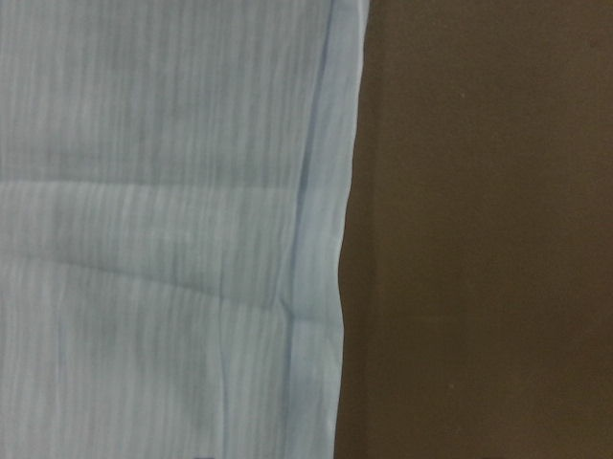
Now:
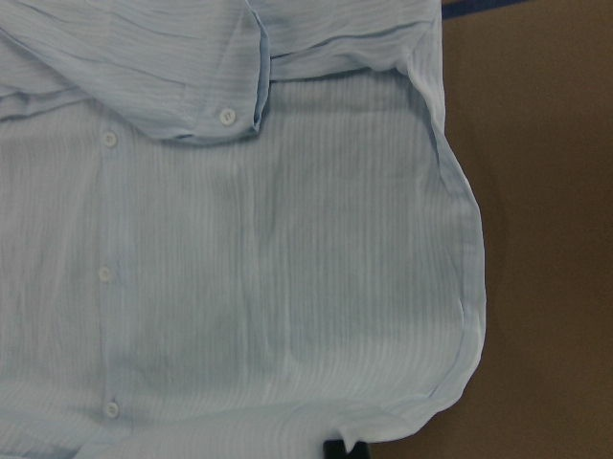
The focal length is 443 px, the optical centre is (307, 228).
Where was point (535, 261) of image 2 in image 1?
out of view
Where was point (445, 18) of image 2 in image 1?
out of view
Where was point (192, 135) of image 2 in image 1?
out of view
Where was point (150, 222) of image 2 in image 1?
out of view
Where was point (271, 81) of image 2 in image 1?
out of view
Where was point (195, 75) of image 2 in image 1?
out of view
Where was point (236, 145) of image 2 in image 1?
out of view
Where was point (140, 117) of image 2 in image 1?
out of view
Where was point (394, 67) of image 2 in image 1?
out of view
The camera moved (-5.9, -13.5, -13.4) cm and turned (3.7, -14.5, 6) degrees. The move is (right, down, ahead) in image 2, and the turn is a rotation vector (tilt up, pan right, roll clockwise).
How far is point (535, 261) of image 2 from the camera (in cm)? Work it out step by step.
Match in image 1: out of view, so can't triangulate
Depth by eye ≈ 27.1 cm
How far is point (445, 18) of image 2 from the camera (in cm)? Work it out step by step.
Match in image 1: out of view, so can't triangulate
Depth by eye ≈ 28.9 cm
